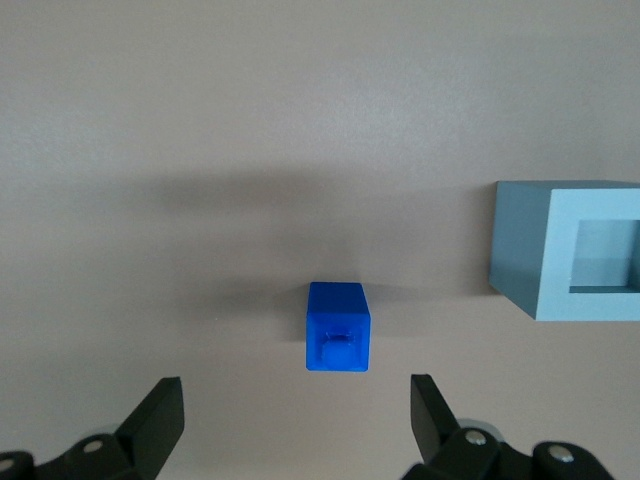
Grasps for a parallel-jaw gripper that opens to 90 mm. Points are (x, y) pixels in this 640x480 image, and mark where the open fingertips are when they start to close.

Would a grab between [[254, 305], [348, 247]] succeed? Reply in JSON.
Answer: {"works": false, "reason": "misses"}

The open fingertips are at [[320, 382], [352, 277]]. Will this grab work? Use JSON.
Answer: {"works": true}

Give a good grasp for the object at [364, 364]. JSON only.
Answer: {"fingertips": [[292, 330], [381, 334]]}

